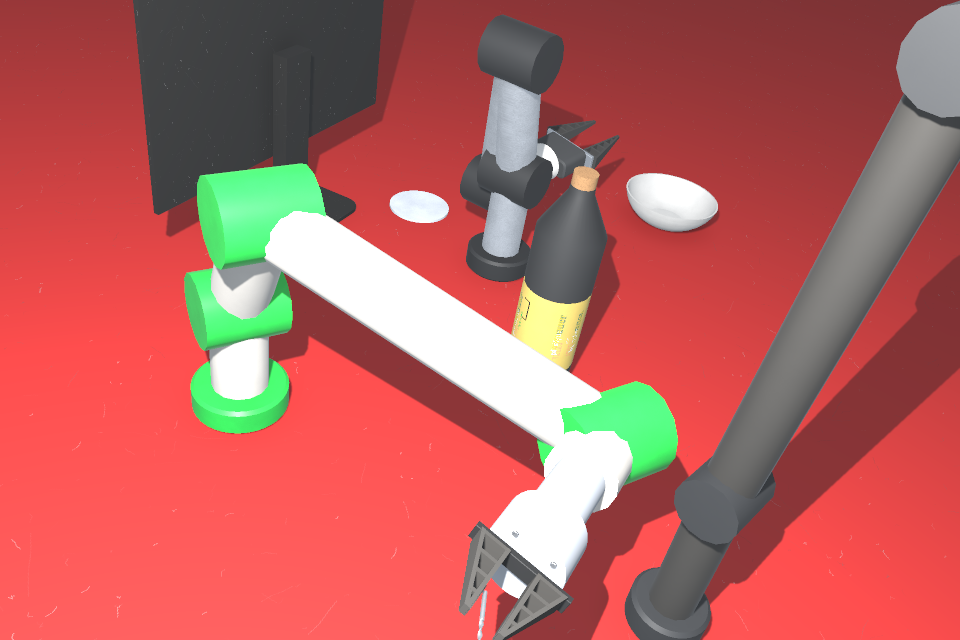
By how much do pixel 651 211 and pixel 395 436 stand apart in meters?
0.69

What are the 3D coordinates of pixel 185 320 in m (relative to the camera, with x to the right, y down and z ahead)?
(-0.397, 0.001, 1.113)

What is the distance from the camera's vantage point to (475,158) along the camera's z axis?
129.7 cm

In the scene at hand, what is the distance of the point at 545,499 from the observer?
24.03 inches

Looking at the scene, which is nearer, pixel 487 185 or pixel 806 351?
pixel 806 351

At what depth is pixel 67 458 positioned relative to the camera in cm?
90.2

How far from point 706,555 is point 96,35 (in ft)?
5.66

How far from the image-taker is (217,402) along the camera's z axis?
954 millimetres

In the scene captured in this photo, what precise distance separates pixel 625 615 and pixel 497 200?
637mm

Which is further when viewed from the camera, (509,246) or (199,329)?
(509,246)

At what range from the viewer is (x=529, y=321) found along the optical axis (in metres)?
1.04

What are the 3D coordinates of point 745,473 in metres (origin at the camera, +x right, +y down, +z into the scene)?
(0.221, 0.128, 0.687)

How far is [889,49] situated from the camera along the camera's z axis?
2.73 metres

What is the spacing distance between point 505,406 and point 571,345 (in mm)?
343

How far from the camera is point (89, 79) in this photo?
1.65 meters

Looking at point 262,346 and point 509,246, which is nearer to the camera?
point 262,346

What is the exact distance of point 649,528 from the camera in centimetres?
94.9
